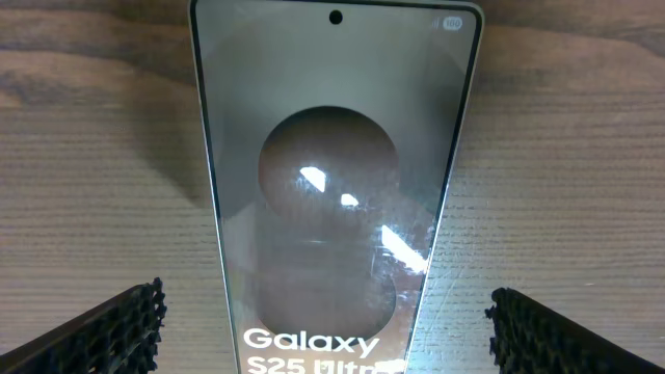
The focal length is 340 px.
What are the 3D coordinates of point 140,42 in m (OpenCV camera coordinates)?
(-0.057, -0.043, 0.098)

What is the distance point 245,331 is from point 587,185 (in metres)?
0.147

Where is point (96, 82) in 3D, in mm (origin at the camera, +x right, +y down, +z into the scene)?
(-73, -32, 103)

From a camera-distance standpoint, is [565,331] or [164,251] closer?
[565,331]

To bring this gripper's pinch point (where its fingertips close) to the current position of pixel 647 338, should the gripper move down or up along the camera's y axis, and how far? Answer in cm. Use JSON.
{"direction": "down", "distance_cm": 3.9}

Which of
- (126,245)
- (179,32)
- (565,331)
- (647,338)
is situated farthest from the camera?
(647,338)

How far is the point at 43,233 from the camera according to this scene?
127 mm

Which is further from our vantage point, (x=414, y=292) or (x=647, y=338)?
(x=647, y=338)

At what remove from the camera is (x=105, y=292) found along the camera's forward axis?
14.1cm

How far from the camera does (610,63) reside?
0.103 meters

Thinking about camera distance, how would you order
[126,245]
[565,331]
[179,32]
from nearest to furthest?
1. [565,331]
2. [179,32]
3. [126,245]

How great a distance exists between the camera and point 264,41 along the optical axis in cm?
9.2

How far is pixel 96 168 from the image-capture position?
11.6cm

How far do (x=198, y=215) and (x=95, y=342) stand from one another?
6.1cm

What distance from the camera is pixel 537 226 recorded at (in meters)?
0.131

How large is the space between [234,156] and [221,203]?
1.8 centimetres

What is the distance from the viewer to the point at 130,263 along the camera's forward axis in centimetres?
13.5

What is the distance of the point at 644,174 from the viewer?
121 millimetres

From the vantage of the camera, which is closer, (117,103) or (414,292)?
(117,103)

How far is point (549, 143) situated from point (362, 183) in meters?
0.066

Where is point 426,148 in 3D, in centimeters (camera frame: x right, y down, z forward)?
(2.9, -1.2, 10.7)

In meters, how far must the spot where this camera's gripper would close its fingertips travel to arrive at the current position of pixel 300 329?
0.056

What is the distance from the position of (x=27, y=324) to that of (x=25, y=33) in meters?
0.127

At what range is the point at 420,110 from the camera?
10.1cm

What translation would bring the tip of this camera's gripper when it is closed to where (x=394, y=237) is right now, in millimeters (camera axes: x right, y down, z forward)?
(22, -16, 27)

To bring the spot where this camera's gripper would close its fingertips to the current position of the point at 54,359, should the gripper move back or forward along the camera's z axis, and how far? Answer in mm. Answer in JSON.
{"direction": "back", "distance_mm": 35}

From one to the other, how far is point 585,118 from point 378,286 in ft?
0.305
